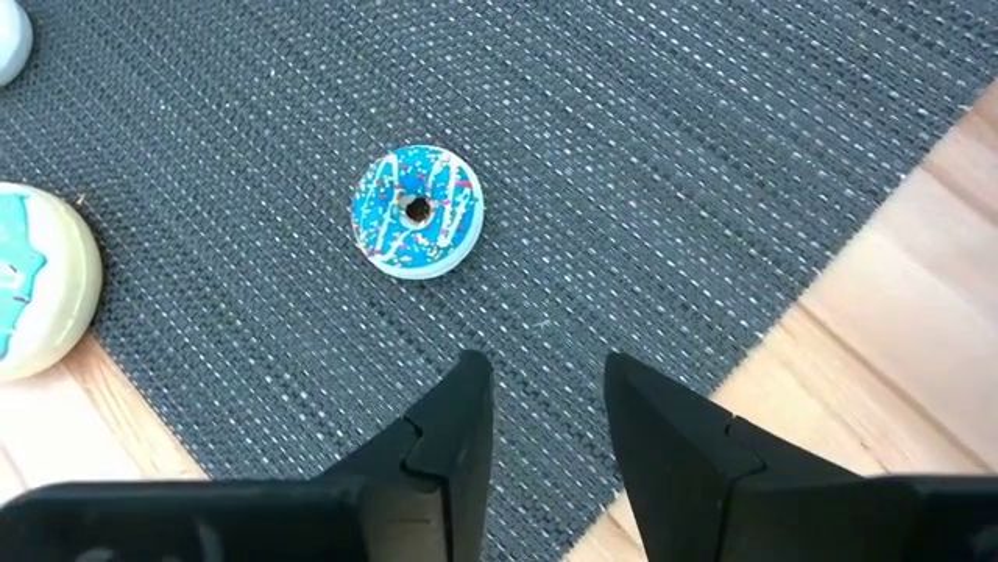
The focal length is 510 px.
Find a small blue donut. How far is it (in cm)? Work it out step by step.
Pixel: (417, 208)
Edge pixels: (418, 145), (418, 278)
Span in the image = 278 − 145 = 133 px
Physical span ≈ 4.7 cm
Depth = focal length × physical span ÷ span in the image = 510 × 4.7 ÷ 133 = 18.0 cm
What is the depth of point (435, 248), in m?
0.172
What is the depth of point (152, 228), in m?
0.216
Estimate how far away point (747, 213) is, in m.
0.173
